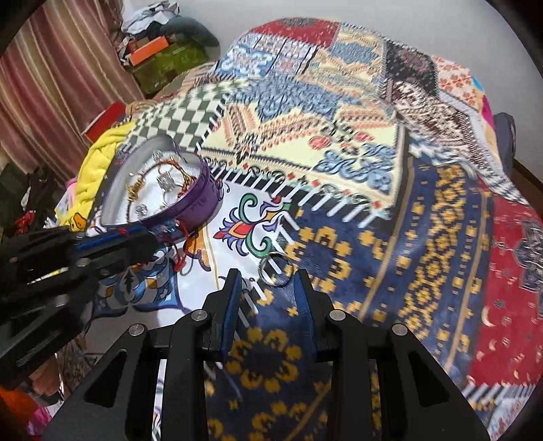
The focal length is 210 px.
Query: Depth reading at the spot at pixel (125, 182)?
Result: Approximately 6.2 in.
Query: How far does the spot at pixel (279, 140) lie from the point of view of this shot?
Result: Approximately 5.7 in.
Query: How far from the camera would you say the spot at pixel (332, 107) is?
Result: Approximately 6.0 in.
